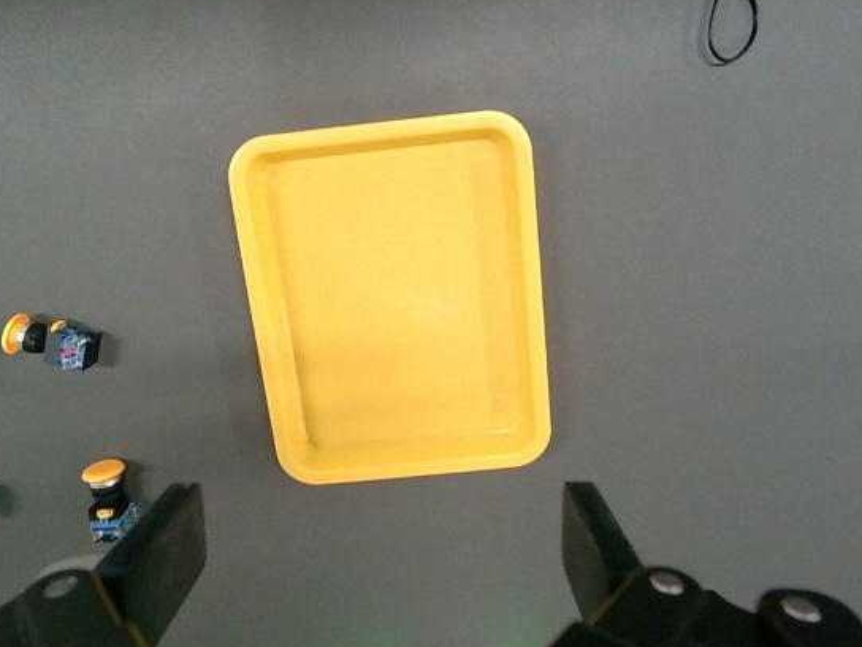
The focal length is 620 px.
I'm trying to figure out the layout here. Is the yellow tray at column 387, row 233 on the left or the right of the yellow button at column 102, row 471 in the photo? right
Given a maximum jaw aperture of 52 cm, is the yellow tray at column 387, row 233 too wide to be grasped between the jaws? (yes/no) No
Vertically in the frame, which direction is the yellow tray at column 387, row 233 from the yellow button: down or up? up
